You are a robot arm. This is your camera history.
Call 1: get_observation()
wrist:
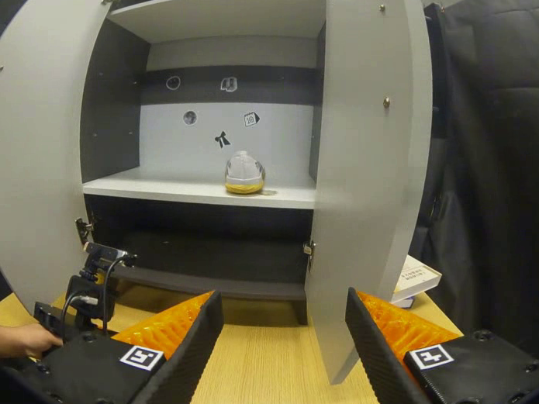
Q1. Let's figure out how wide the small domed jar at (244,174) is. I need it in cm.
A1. About 6.6 centimetres.

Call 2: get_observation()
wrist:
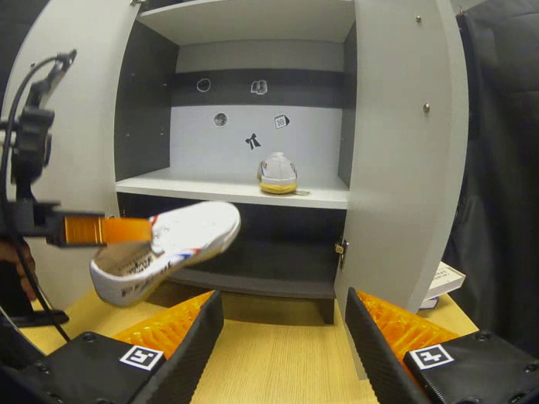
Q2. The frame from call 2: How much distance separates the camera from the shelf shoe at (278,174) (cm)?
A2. 41.3 centimetres.

